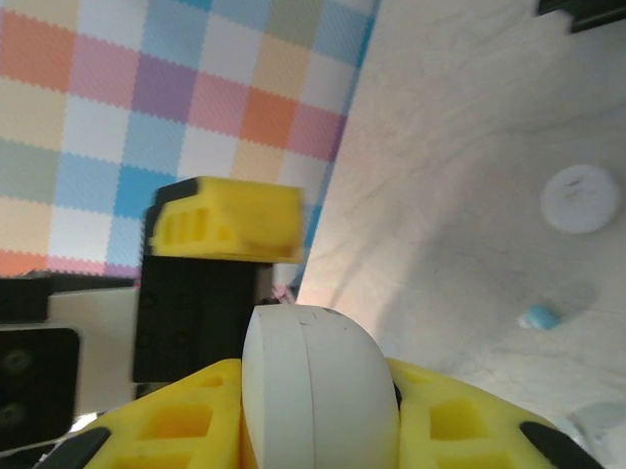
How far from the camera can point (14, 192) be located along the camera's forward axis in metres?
0.595

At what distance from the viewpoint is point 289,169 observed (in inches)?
28.86

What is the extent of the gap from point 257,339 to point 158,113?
63.8 cm

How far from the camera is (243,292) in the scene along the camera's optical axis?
176 mm

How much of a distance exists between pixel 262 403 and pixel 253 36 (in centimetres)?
68.2

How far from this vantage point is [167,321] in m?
0.164

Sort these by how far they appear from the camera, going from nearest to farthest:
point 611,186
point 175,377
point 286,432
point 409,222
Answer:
point 286,432, point 175,377, point 611,186, point 409,222

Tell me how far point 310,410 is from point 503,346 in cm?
31.7

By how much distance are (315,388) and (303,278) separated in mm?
673

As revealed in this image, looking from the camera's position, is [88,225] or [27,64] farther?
[88,225]

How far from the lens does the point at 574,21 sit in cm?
31.5

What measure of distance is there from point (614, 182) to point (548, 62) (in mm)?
131

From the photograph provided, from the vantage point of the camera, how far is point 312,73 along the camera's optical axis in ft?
2.274

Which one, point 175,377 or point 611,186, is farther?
point 611,186

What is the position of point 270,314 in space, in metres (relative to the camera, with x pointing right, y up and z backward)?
(-0.009, -0.017, -0.082)

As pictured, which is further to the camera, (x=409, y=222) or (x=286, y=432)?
(x=409, y=222)

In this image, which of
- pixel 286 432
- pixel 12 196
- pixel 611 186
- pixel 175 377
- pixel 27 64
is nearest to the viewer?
pixel 286 432

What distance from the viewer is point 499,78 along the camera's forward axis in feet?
1.258

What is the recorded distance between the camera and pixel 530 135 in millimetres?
342

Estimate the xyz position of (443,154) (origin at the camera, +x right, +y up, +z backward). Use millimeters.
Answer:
(144, 88, -441)

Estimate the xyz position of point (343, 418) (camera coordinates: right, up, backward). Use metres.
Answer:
(0.005, -0.030, -0.066)

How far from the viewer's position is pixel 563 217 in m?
0.284

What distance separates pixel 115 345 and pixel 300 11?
64.6cm
